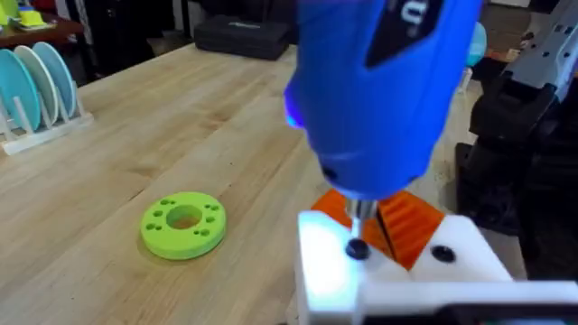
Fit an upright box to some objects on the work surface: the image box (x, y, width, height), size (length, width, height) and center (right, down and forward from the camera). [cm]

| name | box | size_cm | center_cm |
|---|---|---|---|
| green plastic ring | [140, 192, 86, 68] | [8.7, 8.2, 2.1] | [-11.5, 7.2, 36.2] |

